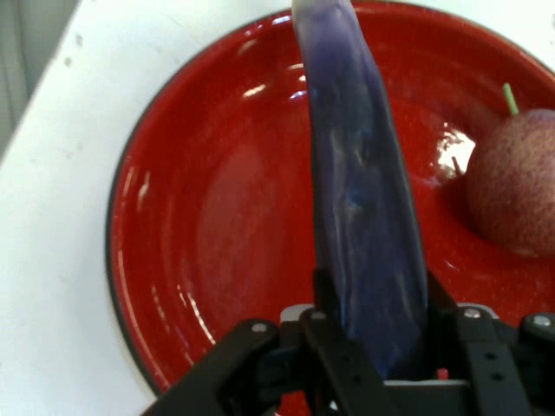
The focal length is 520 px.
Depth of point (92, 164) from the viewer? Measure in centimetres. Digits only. 28.6
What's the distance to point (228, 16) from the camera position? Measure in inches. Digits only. 12.4
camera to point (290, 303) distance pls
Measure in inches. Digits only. 10.1
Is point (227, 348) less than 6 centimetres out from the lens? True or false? False.
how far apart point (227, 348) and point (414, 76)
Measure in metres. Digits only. 0.209
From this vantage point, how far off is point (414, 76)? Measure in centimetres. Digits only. 28.4
